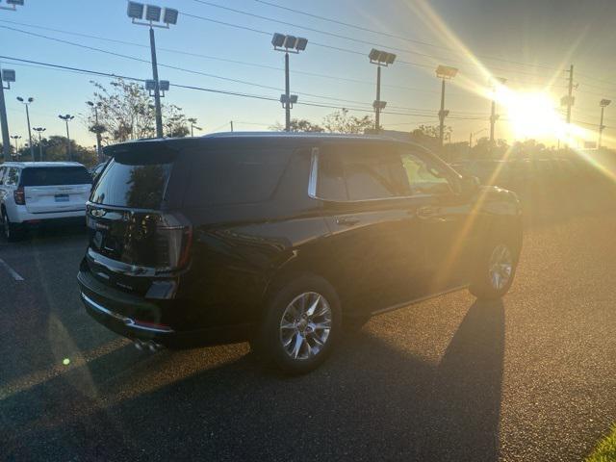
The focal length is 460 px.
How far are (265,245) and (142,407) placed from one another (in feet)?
4.57

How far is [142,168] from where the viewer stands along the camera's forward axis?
333cm

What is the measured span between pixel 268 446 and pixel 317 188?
6.21 feet

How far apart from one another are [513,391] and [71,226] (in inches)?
360

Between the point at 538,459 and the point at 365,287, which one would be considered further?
the point at 365,287

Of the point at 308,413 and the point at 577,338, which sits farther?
the point at 577,338

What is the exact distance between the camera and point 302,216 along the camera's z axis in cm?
347

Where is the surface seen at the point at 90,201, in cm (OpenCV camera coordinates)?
(-185, -25, 388)

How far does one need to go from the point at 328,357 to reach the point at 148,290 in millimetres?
1597

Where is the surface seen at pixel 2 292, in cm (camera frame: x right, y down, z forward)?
(-395, 79, 589)

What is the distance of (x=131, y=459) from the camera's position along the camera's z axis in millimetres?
2594

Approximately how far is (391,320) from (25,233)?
28.2ft

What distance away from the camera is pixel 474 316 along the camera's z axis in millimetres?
4863

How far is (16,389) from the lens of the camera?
339 cm

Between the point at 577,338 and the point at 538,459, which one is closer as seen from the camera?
the point at 538,459

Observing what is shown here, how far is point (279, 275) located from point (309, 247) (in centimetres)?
32

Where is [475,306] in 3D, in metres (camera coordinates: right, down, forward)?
(1.91, 0.86, 5.18)

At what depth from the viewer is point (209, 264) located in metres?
3.04

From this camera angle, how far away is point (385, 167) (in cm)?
424

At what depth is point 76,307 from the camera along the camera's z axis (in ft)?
17.3

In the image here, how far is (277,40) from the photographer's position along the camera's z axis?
35031 millimetres

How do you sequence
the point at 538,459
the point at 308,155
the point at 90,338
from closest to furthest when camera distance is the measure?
the point at 538,459
the point at 308,155
the point at 90,338

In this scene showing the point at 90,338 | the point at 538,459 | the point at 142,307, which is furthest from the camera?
the point at 90,338
